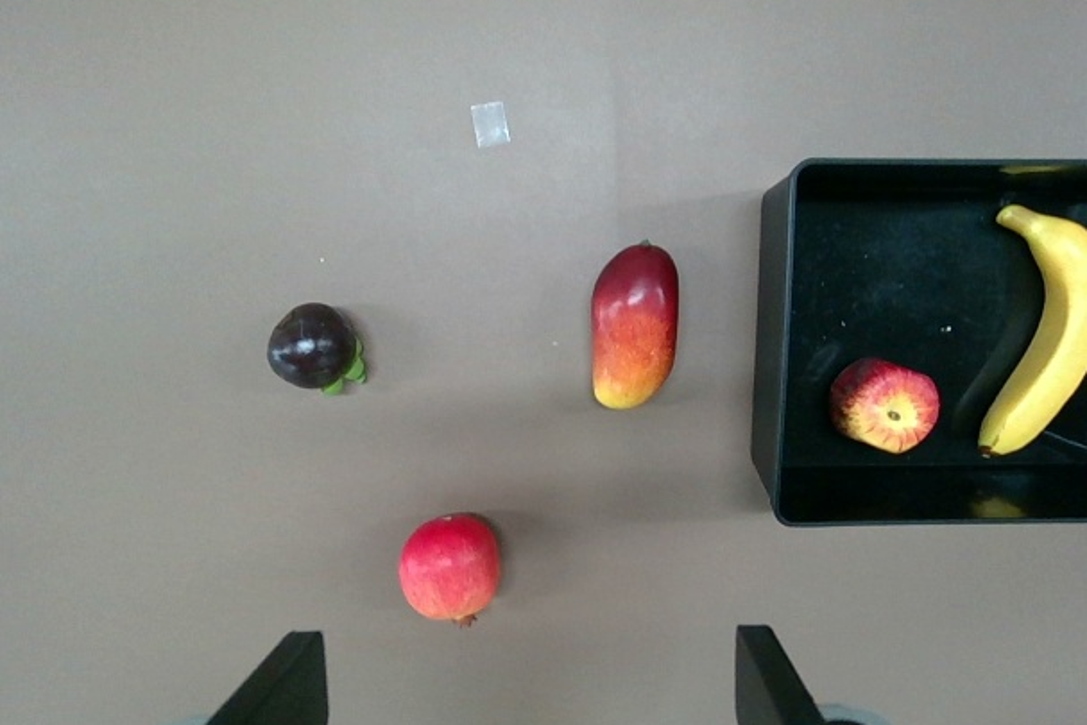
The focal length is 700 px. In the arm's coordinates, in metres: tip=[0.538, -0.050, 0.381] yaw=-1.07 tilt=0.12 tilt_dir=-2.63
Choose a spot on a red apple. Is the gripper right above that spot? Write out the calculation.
Red apple: pixel (885, 401)
Going straight down, the gripper lands at: (564, 359)
Gap right in the image ≈ 0.228 m
Gap up in the image ≈ -0.025 m
Image right, in the arm's axes = (cos(yaw), sin(yaw)) = (cos(-1.07), sin(-1.07)) = (0.480, -0.877)
Image up, in the arm's axes = (-sin(yaw), cos(yaw)) = (0.877, 0.480)
Move = gap right * image right + gap up * image up = 0.228 * (0.480, -0.877) + (-0.025) * (0.877, 0.480) = (0.088, -0.212) m
Goal = tip + move = (0.538, -0.050) + (0.088, -0.212) = (0.626, -0.262) m
Distance to move = sqrt(0.088^2 + (-0.212)^2) = 0.230 m
Lined up (within 0.02 m)? 0.230 >= 0.02, so no
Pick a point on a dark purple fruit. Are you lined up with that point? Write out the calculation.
Dark purple fruit: pixel (312, 348)
Going straight down, the gripper lands at: (564, 359)
Gap right in the image ≈ -0.176 m
Gap up in the image ≈ 0.022 m
Image right, in the arm's axes = (cos(yaw), sin(yaw)) = (cos(-1.07), sin(-1.07)) = (0.480, -0.877)
Image up, in the arm's axes = (-sin(yaw), cos(yaw)) = (0.877, 0.480)
Move = gap right * image right + gap up * image up = -0.176 * (0.480, -0.877) + 0.022 * (0.877, 0.480) = (-0.065, 0.165) m
Goal = tip + move = (0.538, -0.050) + (-0.065, 0.165) = (0.473, 0.115) m
Distance to move = sqrt((-0.065)^2 + 0.165^2) = 0.177 m
Lined up (within 0.02 m)? 0.177 >= 0.02, so no
